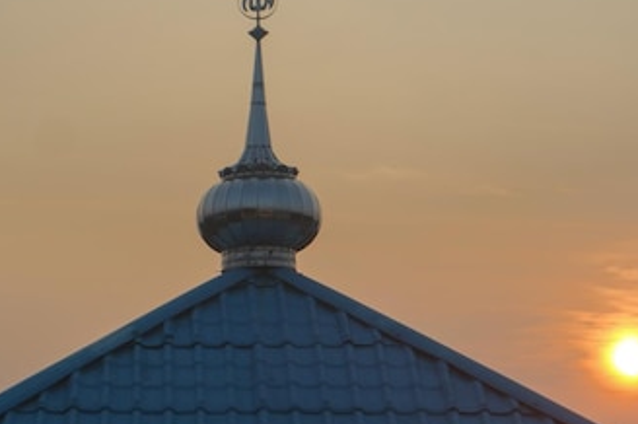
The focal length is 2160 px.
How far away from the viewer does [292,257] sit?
59.8 ft

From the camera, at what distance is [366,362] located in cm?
1665

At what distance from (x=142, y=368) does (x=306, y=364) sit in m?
1.26

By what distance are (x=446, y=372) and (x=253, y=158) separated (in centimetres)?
318

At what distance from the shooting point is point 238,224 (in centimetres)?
1816

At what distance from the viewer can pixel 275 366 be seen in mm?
16527

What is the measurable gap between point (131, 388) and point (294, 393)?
4.03 ft

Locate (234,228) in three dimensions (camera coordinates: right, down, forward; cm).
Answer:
(-71, 14, 1819)

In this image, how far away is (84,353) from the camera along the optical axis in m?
16.5

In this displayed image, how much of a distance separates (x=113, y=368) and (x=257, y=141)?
3.30 metres

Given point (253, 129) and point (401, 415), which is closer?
point (401, 415)

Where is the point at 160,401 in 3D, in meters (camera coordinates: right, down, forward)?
(-1.18, 1.41, 16.05)

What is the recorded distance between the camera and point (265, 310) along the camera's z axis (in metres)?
17.2

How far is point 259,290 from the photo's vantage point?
17.5m

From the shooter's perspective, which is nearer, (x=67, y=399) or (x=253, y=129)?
(x=67, y=399)

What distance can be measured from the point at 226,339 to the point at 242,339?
0.12 m

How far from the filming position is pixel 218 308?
17229mm

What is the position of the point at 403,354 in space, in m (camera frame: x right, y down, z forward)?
(0.65, 1.10, 16.73)

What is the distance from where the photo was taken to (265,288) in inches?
691

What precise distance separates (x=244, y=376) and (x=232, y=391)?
232 millimetres

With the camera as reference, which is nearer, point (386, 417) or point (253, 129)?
point (386, 417)
